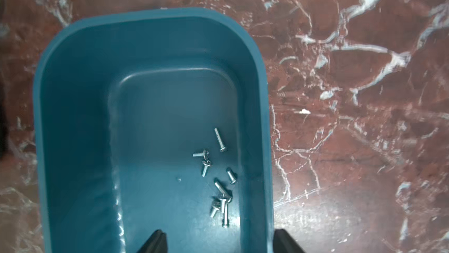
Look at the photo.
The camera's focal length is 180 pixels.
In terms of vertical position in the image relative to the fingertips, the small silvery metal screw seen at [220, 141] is further up.
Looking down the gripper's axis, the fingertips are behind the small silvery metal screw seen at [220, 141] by 94mm.
